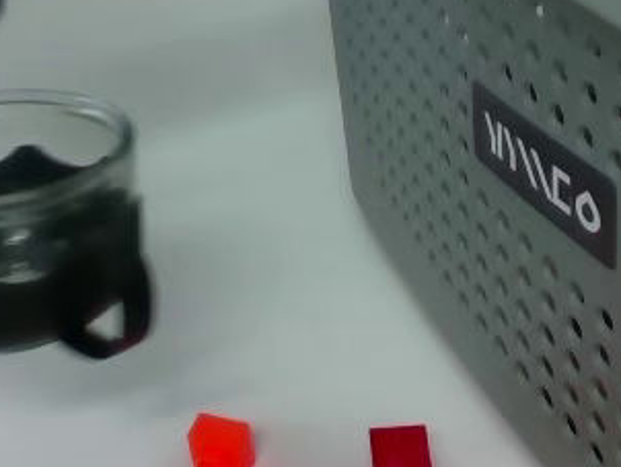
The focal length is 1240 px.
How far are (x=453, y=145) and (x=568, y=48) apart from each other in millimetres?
73

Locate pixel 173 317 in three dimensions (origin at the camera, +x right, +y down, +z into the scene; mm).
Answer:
(-45, 28, 409)

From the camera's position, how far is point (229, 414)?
372mm

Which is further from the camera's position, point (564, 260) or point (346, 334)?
point (346, 334)

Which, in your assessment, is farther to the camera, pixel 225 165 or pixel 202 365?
pixel 225 165

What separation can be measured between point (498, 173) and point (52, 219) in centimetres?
10.8

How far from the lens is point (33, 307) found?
310 mm

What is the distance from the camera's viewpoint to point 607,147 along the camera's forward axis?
24.9cm

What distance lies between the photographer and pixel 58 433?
37.2 cm

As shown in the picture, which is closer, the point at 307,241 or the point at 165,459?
the point at 165,459

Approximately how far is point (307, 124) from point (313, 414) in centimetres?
15.6

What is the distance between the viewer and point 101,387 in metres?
0.385

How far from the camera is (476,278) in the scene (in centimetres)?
33.4

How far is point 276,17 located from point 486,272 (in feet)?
0.882

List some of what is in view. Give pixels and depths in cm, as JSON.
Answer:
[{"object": "teacup", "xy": [9, 239], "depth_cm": 29.9}]

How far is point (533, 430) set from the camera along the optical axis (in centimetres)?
33.4

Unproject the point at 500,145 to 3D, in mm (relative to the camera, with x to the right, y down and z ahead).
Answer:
(43, -20, 291)

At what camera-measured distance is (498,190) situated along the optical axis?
0.302 metres
